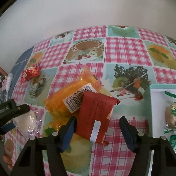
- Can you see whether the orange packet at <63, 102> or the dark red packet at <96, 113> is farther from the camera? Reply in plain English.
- The orange packet is further away.
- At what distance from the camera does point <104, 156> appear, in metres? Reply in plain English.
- Depth: 0.098 m.
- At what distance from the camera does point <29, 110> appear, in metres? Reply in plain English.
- About 0.147 m from the camera.
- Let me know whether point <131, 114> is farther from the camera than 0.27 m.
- nope
